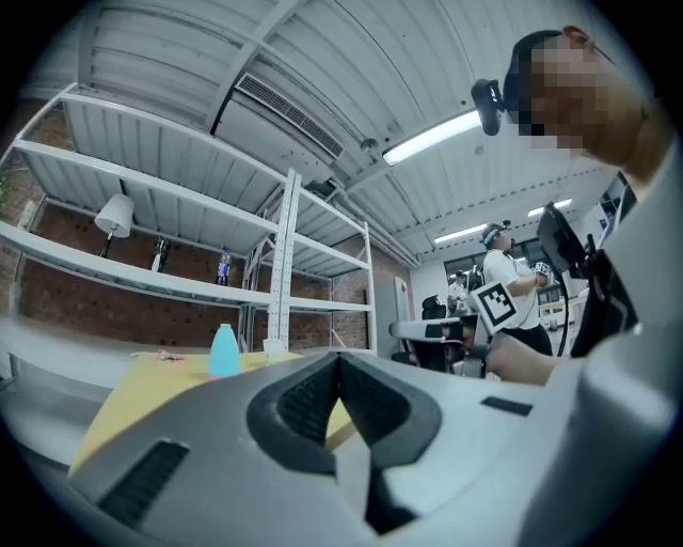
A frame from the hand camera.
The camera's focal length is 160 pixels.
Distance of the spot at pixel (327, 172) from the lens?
172.5 cm
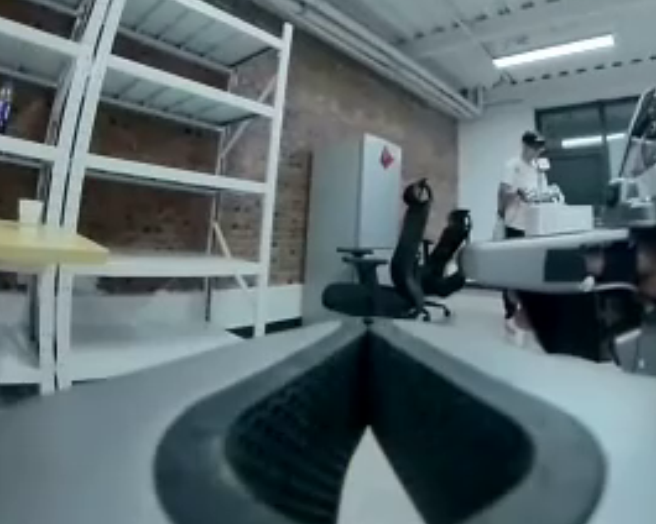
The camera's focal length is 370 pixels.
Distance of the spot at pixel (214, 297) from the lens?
249.1 cm
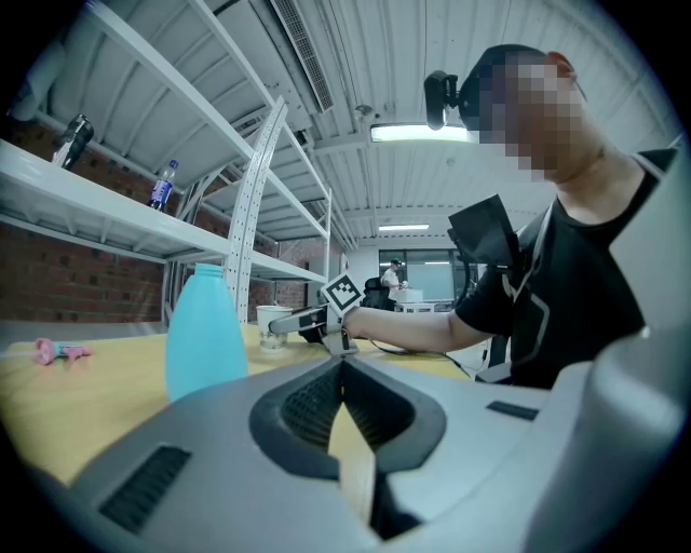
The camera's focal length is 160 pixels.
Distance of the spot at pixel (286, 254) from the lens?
200.4 cm
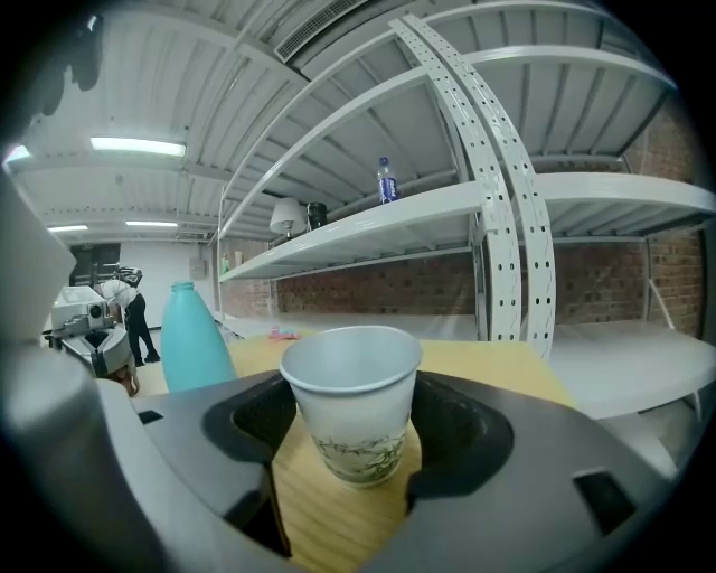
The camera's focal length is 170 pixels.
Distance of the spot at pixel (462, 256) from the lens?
79.0 cm
